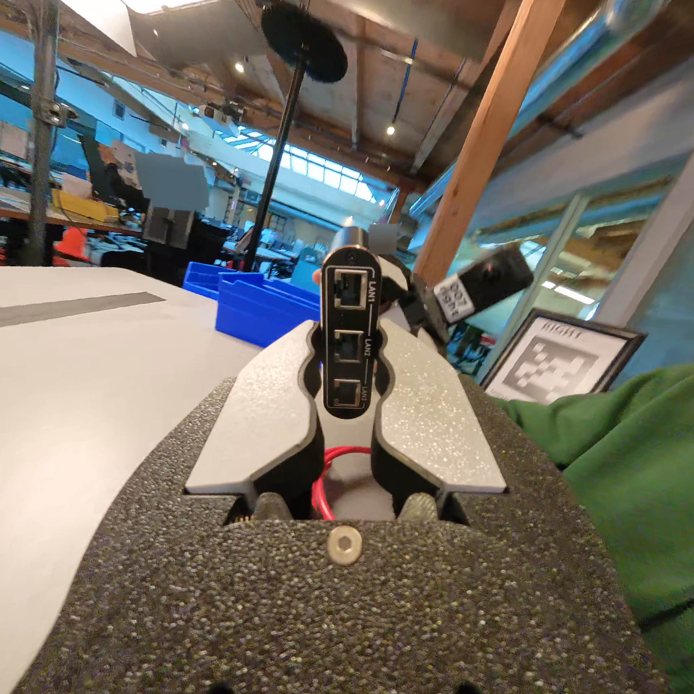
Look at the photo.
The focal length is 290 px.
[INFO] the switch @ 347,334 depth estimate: 12cm
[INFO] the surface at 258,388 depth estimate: 9cm
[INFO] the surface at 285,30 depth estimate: 125cm
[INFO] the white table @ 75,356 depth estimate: 31cm
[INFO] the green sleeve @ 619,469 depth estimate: 31cm
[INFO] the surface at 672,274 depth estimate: 171cm
